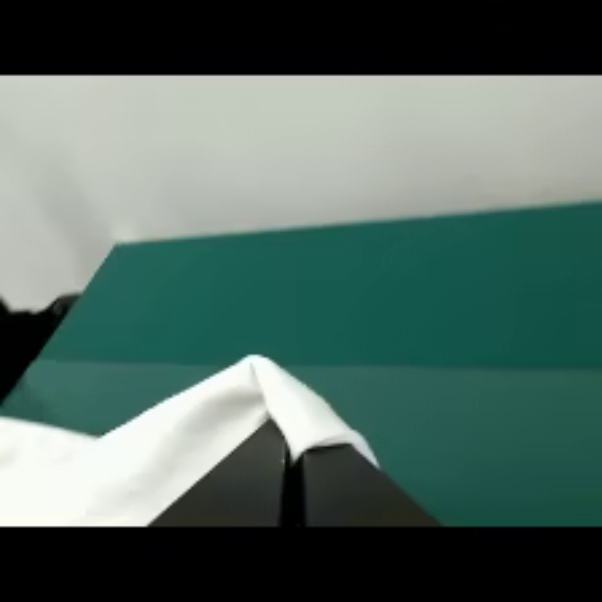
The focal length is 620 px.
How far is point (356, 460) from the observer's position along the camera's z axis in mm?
134

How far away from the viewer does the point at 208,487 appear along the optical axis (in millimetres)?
117

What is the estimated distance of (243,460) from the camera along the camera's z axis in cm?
13.1
